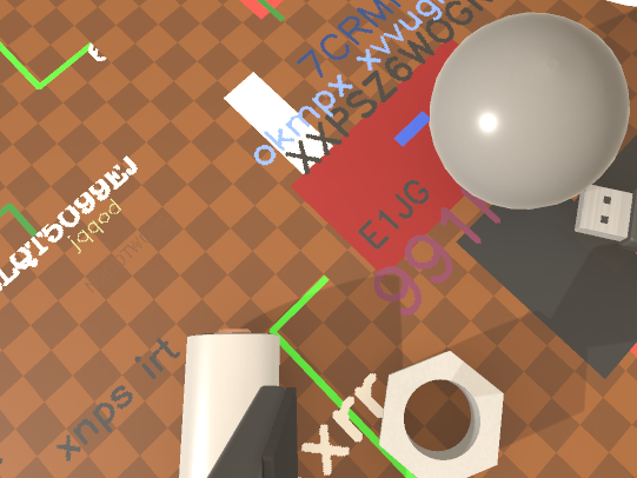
How far left/right must the TCP travel to sit in line with the battery? A rough figure will do.
left: 5 centimetres

Vertically, in the gripper's view, how far is the ball from the jaws' center line? A rough figure will do.
up: 6 centimetres

Estimate how far the ball sits to the left or right of the gripper tips. A rough figure will do.
right: 1 centimetre

